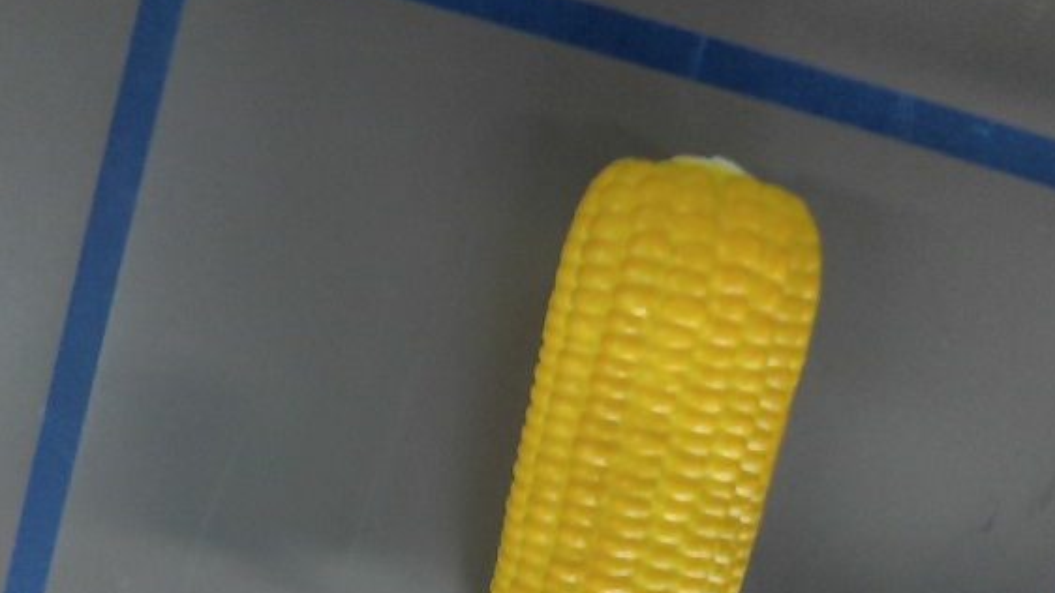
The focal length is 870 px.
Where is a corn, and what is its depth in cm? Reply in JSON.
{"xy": [688, 276], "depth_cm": 14.8}
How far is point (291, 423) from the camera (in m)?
0.203
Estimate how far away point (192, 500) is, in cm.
20.6
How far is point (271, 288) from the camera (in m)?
0.199
